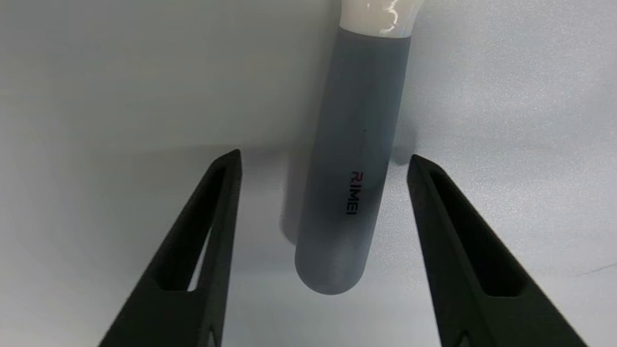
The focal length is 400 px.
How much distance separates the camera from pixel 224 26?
0.442 feet

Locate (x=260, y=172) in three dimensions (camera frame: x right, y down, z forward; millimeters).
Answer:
(-19, 0, 160)

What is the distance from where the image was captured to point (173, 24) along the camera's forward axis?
133 millimetres

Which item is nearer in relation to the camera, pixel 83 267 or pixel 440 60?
pixel 440 60

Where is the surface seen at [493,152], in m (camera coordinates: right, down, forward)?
(0.069, -0.008, 0.156)

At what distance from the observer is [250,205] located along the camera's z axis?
16.7 cm

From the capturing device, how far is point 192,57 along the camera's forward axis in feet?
0.455

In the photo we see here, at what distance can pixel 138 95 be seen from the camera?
5.66 inches

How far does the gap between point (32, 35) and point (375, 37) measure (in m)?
0.114

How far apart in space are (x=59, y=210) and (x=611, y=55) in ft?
0.709

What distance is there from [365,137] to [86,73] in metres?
0.100

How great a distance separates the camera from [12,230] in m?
0.168

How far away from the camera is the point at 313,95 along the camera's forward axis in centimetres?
14.7

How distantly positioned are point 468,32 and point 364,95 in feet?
0.136

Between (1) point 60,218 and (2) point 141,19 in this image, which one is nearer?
(2) point 141,19

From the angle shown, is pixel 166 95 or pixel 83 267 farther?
pixel 83 267

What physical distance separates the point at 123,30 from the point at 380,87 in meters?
0.087

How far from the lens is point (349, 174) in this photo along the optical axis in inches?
5.30

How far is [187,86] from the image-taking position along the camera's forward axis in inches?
5.64

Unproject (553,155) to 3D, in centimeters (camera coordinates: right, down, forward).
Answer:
(9.3, -0.7, 15.9)

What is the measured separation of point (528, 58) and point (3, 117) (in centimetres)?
18.9
